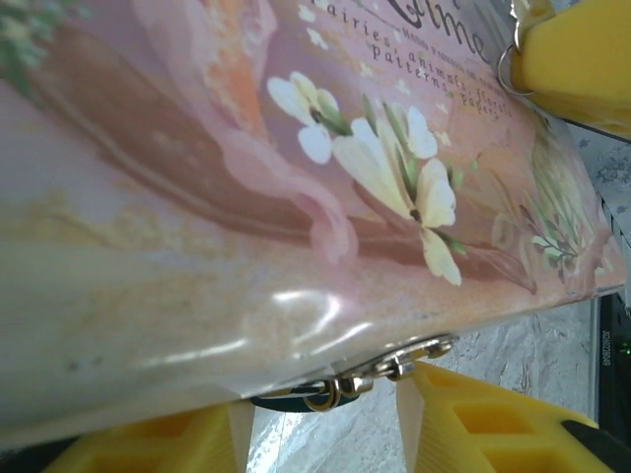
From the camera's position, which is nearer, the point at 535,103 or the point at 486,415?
the point at 486,415

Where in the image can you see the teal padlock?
(281, 402)

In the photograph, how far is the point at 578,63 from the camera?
96mm

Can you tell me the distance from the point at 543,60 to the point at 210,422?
0.115m

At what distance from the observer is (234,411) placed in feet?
0.246

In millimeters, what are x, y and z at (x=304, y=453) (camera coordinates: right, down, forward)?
(-5, 71, 125)

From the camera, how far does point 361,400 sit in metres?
0.147

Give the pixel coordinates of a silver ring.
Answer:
(325, 397)

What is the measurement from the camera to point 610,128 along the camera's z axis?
112 mm

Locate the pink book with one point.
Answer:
(247, 197)

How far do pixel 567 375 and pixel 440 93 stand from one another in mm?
286

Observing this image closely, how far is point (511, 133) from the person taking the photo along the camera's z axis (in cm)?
9.9

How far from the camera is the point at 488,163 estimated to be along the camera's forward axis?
85 mm

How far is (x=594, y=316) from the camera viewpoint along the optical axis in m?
0.364

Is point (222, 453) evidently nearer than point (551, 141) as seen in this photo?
Yes

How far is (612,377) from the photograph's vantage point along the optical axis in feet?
1.058

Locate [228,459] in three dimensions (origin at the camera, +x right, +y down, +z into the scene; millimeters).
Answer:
(-17, 41, 71)

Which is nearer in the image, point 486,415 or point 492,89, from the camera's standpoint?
point 486,415
